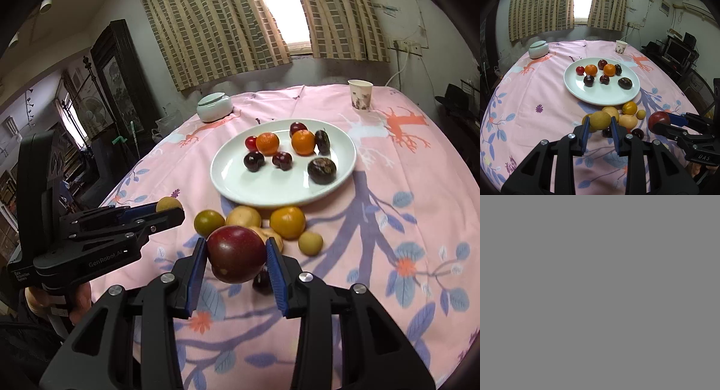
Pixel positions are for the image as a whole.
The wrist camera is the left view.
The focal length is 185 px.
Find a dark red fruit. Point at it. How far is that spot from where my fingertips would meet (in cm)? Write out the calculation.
Where the fingertips would meet: at (239, 247), depth ~ 12.9 cm
Dark red fruit: at (235, 254), depth ~ 10.6 cm
Forward = object depth - fingertip depth = 10.6 - 12.9 = -2.3 cm
Right of the fingertips ~ -0.2 cm
Down from the fingertips ~ -0.2 cm
Distance = sqrt(forward**2 + right**2 + down**2) = sqrt((-2.3)**2 + (-0.2)**2 + (-0.2)**2) = 2.3 cm
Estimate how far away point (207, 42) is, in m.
0.968
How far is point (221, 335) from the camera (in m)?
0.144
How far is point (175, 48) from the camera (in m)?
1.030
